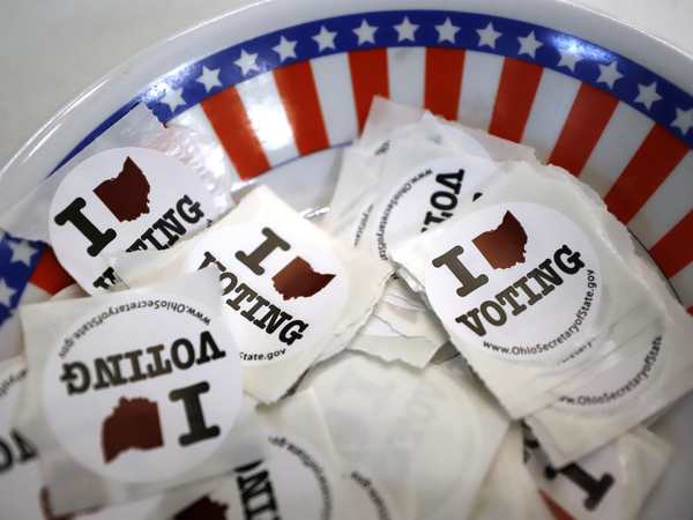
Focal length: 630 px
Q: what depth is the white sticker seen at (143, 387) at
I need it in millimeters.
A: 155 mm
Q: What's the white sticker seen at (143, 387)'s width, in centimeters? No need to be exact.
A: 5 cm
